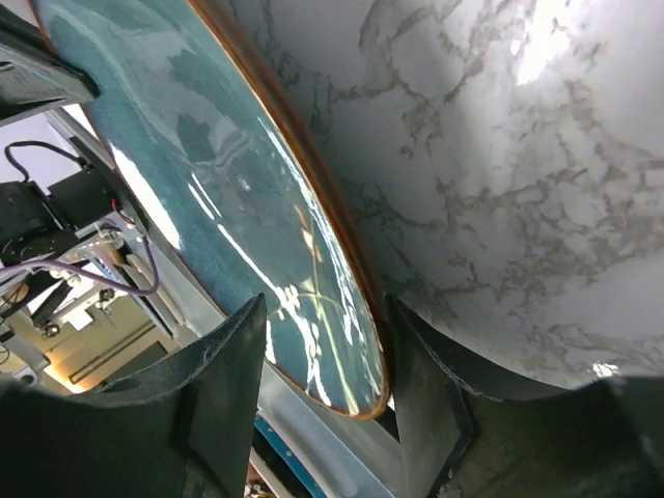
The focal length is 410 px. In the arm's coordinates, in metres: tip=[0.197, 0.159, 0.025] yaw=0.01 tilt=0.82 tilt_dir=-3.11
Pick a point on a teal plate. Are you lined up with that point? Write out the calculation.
Teal plate: pixel (211, 149)
Spot straight below the gripper: (341, 292)
Error right in the image ~ -0.081 m
Error up in the image ~ 0.022 m
Image right, in the arm's axes = (cos(yaw), sin(yaw)) = (cos(0.01), sin(0.01)) = (1.000, 0.010)
Image up, in the arm's axes = (-sin(yaw), cos(yaw)) = (-0.010, 1.000)
Move = error right * image right + error up * image up = -0.081 * (1.000, 0.010) + 0.022 * (-0.010, 1.000) = (-0.081, 0.021) m
New position = tip + move = (0.197, 0.159) + (-0.081, 0.021) = (0.116, 0.180) m
Distance to move = sqrt((-0.081)**2 + 0.021**2) = 0.084 m
Lined up (within 0.02 m)? 0.084 >= 0.02, so no
